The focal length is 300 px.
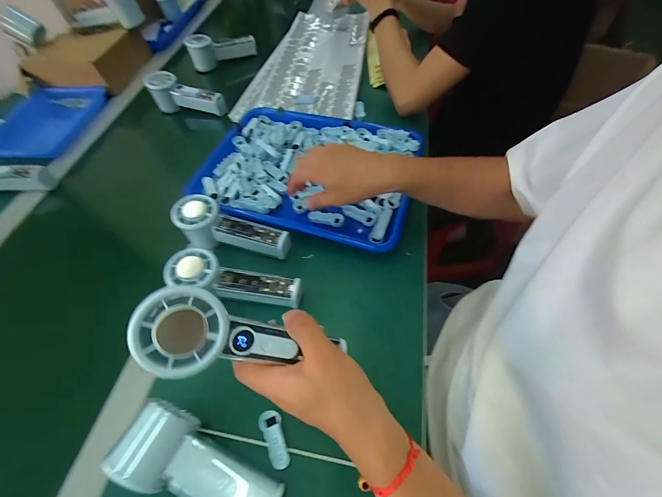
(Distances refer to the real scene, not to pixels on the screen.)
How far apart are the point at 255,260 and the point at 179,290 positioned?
0.721ft

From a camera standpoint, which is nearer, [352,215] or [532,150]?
[532,150]

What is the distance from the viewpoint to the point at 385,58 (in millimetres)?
593

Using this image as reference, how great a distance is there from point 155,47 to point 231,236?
61.7cm

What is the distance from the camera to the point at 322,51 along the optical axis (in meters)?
0.711

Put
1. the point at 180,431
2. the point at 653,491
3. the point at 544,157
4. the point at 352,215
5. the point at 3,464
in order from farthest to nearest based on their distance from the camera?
the point at 3,464
the point at 352,215
the point at 544,157
the point at 180,431
the point at 653,491

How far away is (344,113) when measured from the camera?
58.9 cm

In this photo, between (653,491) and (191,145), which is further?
(191,145)

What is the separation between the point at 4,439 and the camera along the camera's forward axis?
1.869ft

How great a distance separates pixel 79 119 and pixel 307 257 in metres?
0.590

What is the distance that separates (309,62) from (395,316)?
0.621 metres

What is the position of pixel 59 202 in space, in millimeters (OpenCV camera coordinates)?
(-470, -79, 511)

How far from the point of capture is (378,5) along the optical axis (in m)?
0.775

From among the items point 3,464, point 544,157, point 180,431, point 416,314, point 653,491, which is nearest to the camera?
point 653,491

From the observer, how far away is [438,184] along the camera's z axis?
0.337 metres

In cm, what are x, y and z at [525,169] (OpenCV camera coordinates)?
(22.0, -9.0, 33.4)

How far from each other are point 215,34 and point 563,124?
39.67 inches

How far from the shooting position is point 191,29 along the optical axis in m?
0.835

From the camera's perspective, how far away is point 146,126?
0.633 meters

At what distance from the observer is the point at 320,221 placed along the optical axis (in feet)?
1.422

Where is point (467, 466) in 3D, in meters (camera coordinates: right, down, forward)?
(0.129, 0.205, 0.278)

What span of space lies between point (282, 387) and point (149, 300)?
106 mm

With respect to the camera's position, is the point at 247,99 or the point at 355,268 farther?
the point at 247,99
